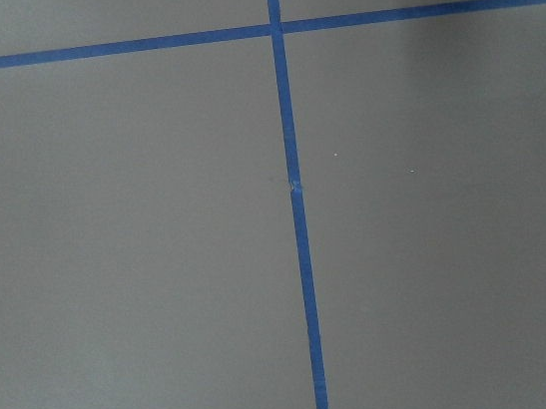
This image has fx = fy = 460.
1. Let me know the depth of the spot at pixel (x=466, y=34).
39.8 centimetres
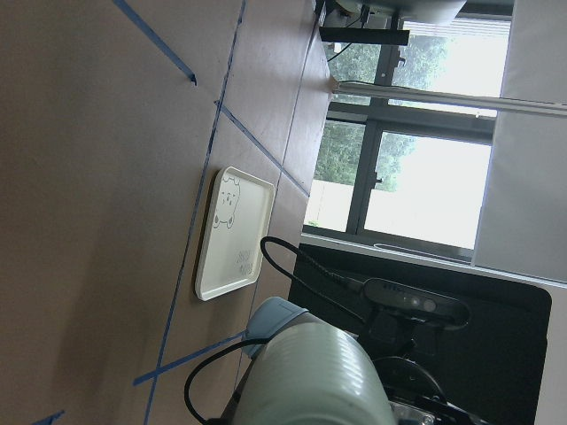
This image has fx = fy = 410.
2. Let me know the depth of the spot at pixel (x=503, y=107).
125.8 centimetres
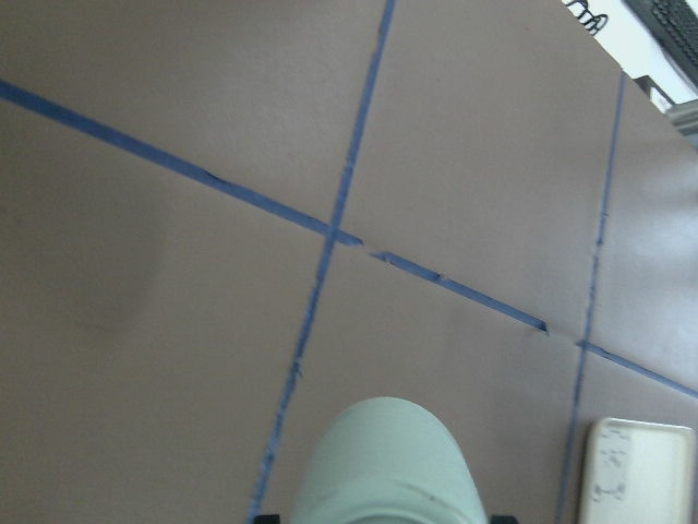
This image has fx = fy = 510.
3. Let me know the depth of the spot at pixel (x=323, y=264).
41.4 centimetres
